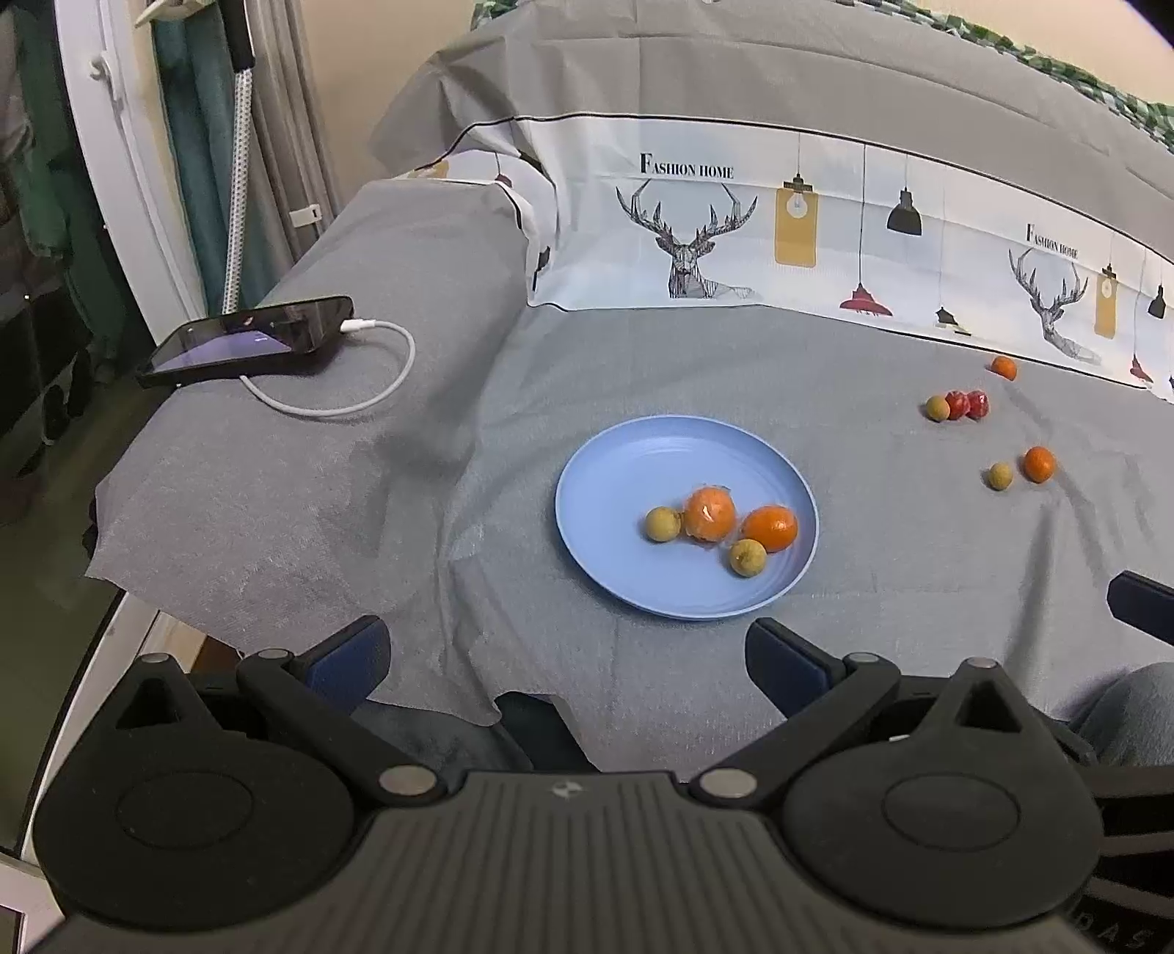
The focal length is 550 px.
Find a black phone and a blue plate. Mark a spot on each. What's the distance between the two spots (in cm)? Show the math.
Black phone: at (250, 340), depth ≈ 30.6 cm
Blue plate: at (632, 470), depth ≈ 44.4 cm
Gap in the image plane ≈ 27.4 cm
Depth gap = 44.4 - 30.6 = 13.8 cm
Straight-line distance = √(gap in the image plane² + depth gap²) = √(27.4² + 13.8²) = 30.7 cm
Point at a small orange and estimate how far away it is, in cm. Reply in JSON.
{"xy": [1004, 368], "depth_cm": 51.9}
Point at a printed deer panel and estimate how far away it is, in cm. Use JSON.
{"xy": [693, 249], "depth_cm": 68.4}
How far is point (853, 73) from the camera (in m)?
0.506
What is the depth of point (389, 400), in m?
0.312
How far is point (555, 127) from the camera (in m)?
0.615
